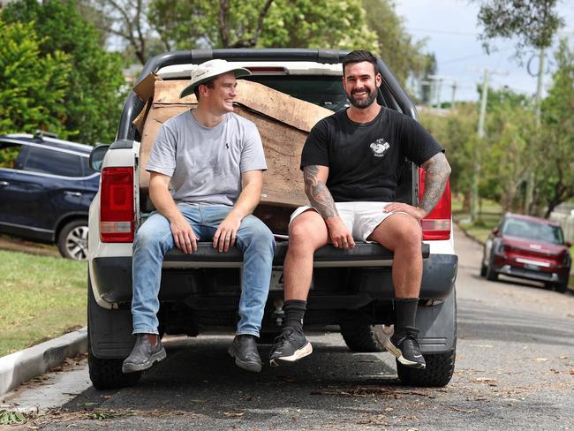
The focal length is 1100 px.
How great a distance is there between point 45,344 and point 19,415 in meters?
2.40

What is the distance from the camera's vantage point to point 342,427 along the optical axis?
5.24 m

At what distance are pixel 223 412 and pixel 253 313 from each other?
533 mm

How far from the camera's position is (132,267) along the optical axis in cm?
587

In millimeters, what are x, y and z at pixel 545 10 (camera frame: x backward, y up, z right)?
(-18781, 3500, 4403)

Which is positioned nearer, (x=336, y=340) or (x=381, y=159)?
(x=381, y=159)

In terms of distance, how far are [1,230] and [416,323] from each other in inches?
499

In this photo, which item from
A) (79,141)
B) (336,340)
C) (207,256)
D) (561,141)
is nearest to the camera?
(207,256)

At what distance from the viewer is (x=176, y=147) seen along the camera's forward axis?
20.3 feet

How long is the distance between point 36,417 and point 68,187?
39.6 feet

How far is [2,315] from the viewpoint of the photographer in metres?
9.86

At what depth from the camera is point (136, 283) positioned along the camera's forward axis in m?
5.73

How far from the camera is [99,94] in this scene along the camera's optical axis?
23844 millimetres

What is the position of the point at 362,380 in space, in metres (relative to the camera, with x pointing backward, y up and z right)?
(-7.15, -1.07, 0.49)

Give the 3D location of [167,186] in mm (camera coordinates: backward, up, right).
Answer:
(-6062, 158, -658)

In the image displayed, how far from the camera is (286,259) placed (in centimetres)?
584

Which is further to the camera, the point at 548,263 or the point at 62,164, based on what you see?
the point at 548,263

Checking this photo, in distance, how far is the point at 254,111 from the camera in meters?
6.70

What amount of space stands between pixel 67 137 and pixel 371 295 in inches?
703

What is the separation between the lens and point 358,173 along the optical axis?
20.5 feet

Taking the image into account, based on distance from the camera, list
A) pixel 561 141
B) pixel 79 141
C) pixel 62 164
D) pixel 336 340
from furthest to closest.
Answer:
pixel 561 141, pixel 79 141, pixel 62 164, pixel 336 340

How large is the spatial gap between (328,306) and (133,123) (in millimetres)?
1735

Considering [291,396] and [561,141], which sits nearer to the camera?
[291,396]
